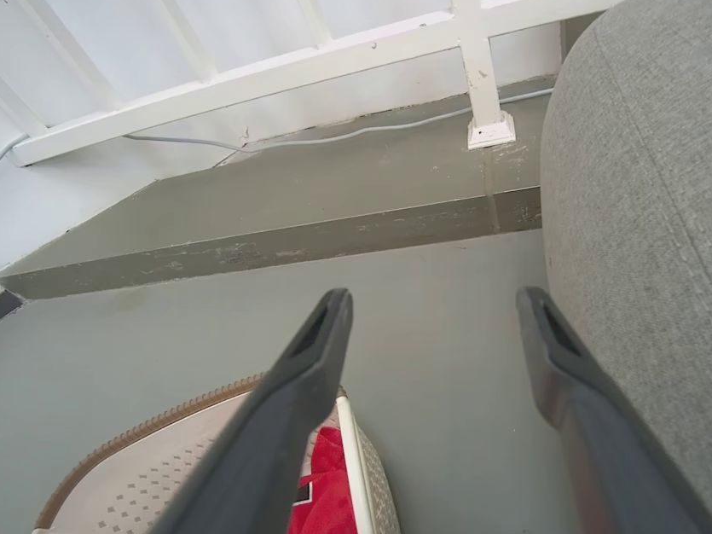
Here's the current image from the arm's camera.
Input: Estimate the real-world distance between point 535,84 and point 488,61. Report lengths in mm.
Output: 229 millimetres
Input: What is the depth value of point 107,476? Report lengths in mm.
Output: 397 millimetres
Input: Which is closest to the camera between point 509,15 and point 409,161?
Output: point 509,15
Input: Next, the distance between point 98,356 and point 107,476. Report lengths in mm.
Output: 417 millimetres
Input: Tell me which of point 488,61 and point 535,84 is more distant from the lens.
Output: point 535,84
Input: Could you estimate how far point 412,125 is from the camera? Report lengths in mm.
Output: 744 millimetres
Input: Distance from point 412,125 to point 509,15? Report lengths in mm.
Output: 268 millimetres
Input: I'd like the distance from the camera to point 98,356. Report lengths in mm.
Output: 757 millimetres
